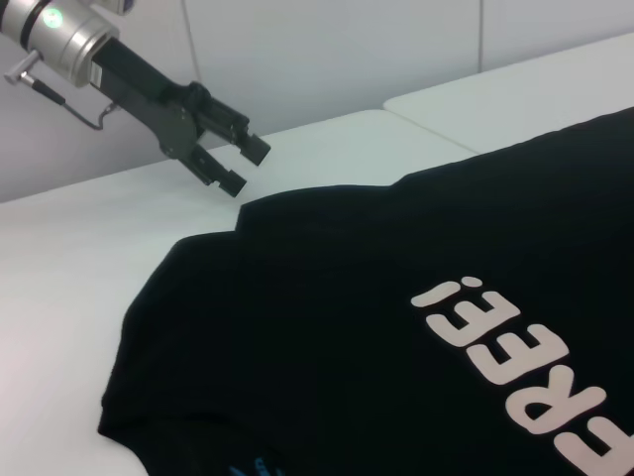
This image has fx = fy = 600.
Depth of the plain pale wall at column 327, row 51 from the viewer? Approximately 30.4 inches.
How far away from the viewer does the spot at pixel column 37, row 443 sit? Approximately 13.5 inches.
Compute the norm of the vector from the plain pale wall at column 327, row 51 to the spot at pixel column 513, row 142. Approximately 10.9 inches.
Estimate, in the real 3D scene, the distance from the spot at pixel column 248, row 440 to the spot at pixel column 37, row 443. Approximately 4.9 inches.
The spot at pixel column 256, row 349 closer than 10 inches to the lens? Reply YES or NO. NO.
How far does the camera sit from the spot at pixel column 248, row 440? Approximately 12.7 inches.
